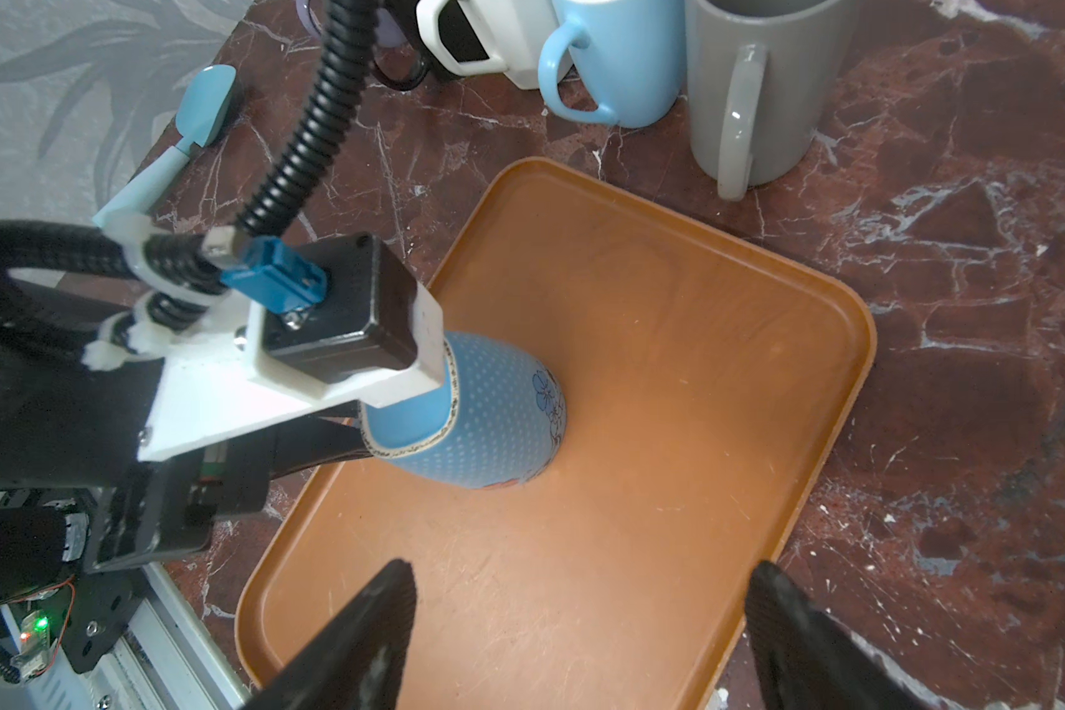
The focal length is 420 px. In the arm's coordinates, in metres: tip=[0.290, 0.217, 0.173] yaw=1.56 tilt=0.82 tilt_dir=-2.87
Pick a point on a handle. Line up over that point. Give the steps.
Handle: at (753, 54)
Going straight down, the gripper lands at: (649, 520)
Gap right in the picture: about 0.068 m
Gap up in the picture: about 0.184 m
Picture right, in the arm's axes = (cos(yaw), sin(yaw)) = (cos(1.56), sin(1.56)) = (0.011, 1.000)
Picture up, in the arm's axes = (-sin(yaw), cos(yaw)) = (-1.000, 0.011)
Move = gap right * picture right + gap up * picture up = 0.068 * (0.011, 1.000) + 0.184 * (-1.000, 0.011) = (-0.183, 0.070) m
New position = tip + move = (0.290, 0.217) + (-0.183, 0.070) = (0.107, 0.287) m
Distance to move = sqrt((-0.183)^2 + 0.070^2) = 0.196 m
Lined up already (within 0.02 m)? 0.196 >= 0.02, so no
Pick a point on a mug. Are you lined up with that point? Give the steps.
Mug: at (745, 109)
Going straight down, the gripper lands at: (649, 520)
Gap right in the picture: about 0.062 m
Gap up in the picture: about 0.165 m
Picture right, in the arm's axes = (cos(yaw), sin(yaw)) = (cos(1.56), sin(1.56)) = (0.011, 1.000)
Picture up, in the arm's axes = (-sin(yaw), cos(yaw)) = (-1.000, 0.011)
Move = gap right * picture right + gap up * picture up = 0.062 * (0.011, 1.000) + 0.165 * (-1.000, 0.011) = (-0.164, 0.064) m
New position = tip + move = (0.290, 0.217) + (-0.164, 0.064) = (0.126, 0.281) m
Distance to move = sqrt((-0.164)^2 + 0.064^2) = 0.176 m
Lined up (within 0.02 m)? 0.176 >= 0.02, so no
